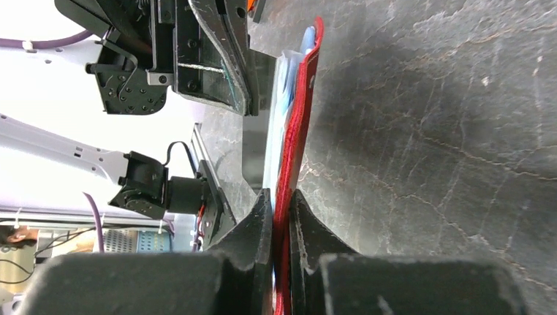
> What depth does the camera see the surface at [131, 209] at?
48.0 centimeters or so.
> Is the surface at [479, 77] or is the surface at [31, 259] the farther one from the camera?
The surface at [31, 259].
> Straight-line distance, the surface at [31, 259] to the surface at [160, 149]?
Straight line: 39.8 centimeters.
